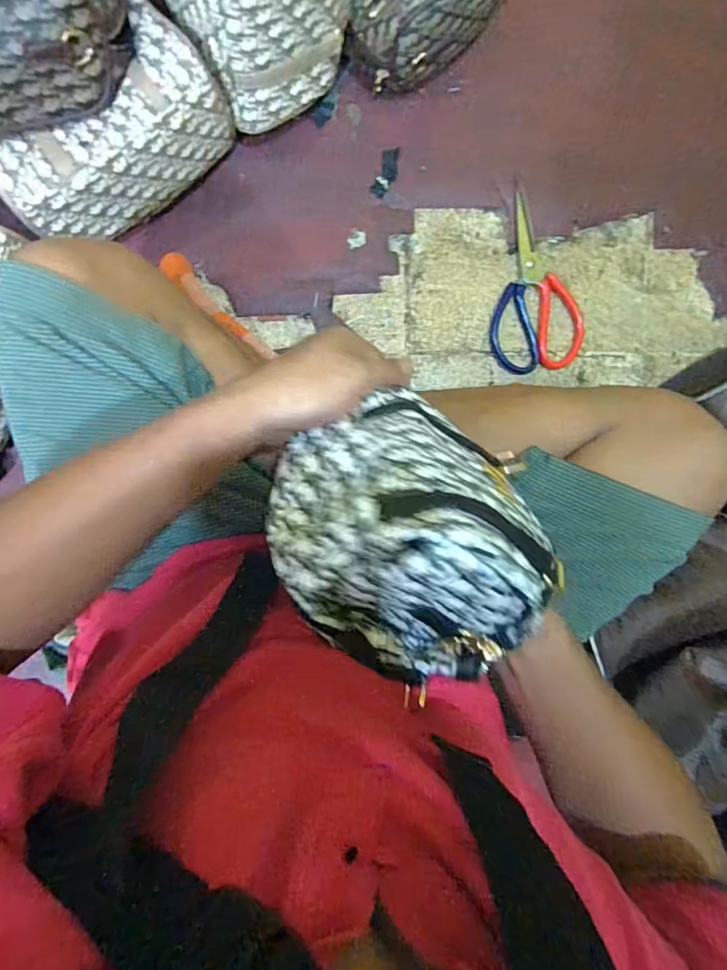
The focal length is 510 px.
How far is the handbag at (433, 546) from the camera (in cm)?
30.1
